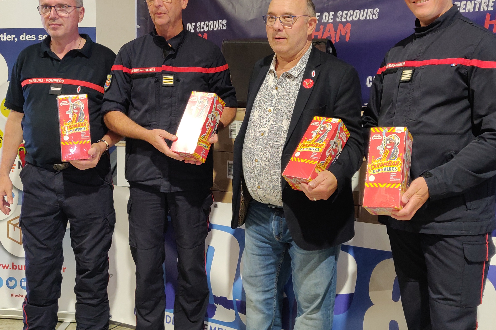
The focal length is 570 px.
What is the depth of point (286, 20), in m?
2.200
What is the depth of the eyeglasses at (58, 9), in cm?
243.3
